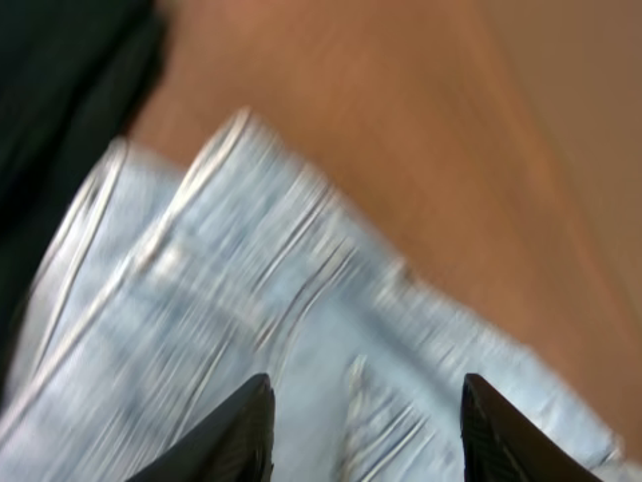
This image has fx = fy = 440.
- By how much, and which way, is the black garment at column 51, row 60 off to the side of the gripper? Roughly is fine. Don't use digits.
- Left twelve centimetres.
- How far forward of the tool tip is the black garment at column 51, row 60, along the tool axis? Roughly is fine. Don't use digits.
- Ten centimetres.
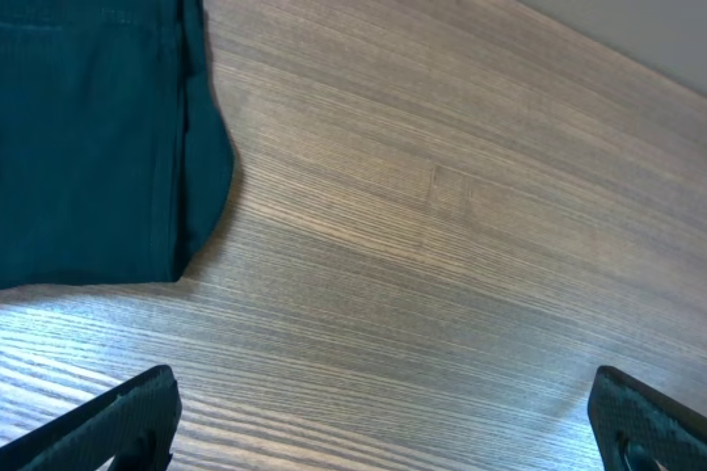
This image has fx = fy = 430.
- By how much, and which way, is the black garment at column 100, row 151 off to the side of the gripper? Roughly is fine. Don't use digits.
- Left sixteen centimetres.
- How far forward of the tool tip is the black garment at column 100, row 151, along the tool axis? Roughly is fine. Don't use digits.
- Sixteen centimetres.
